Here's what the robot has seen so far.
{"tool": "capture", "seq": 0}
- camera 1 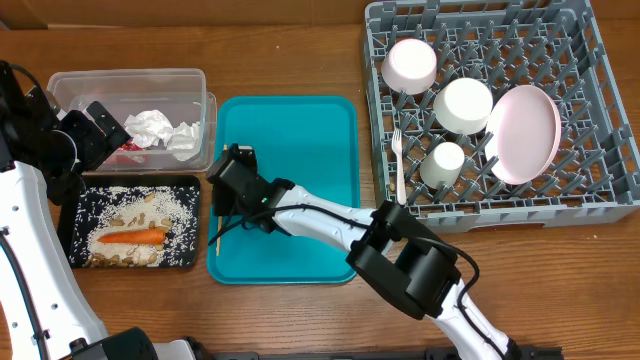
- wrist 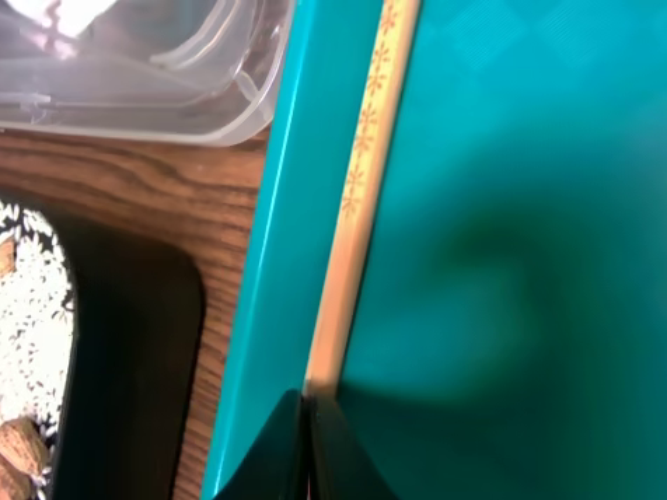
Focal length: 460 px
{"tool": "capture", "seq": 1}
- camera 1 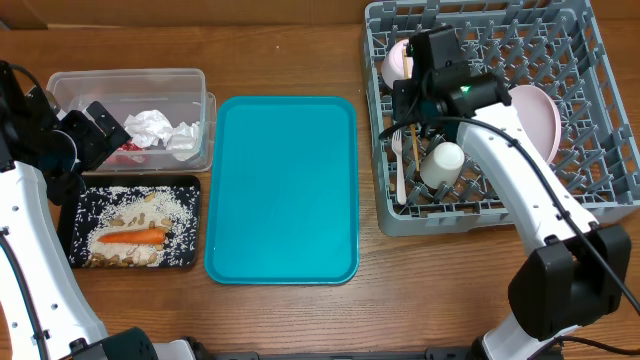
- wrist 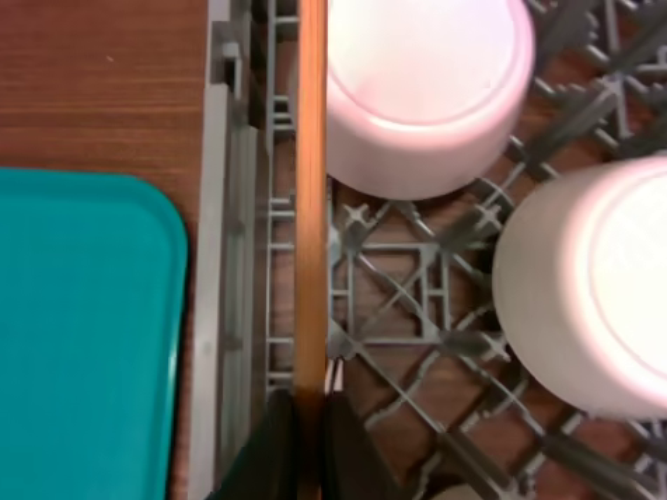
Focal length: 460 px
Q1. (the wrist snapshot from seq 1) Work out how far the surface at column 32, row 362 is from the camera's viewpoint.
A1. 26.2 centimetres.

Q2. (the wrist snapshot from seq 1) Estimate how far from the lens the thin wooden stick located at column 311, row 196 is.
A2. 9.9 centimetres.

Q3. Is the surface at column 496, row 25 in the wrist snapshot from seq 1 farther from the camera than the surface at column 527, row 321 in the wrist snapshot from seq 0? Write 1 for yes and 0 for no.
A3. 1

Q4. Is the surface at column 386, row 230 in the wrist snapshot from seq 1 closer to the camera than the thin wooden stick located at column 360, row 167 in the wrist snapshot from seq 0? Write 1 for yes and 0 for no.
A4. 0

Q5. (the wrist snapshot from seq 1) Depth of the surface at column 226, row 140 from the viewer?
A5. 18.0 centimetres.

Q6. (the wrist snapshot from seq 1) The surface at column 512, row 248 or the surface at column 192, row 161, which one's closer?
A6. The surface at column 512, row 248.

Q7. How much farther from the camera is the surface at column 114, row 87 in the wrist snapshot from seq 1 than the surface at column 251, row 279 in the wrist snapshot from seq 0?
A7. 20.0 centimetres.

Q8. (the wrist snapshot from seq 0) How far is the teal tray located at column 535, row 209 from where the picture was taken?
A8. 8.6 centimetres.

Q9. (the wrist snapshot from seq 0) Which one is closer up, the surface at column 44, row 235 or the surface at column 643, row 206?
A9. The surface at column 643, row 206.

